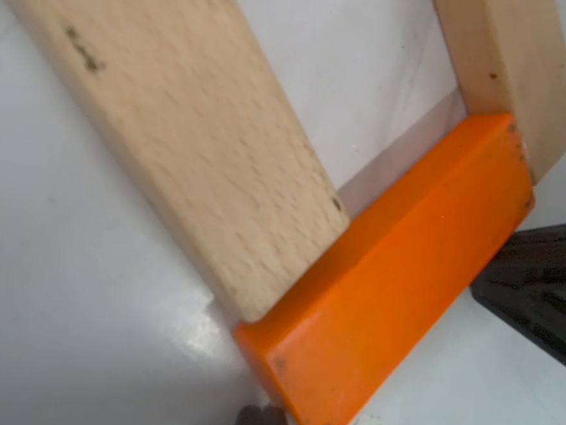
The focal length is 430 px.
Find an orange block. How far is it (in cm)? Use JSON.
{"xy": [337, 335], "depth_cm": 8.9}
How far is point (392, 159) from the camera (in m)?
0.110
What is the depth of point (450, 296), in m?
0.107
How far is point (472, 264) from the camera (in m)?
0.110
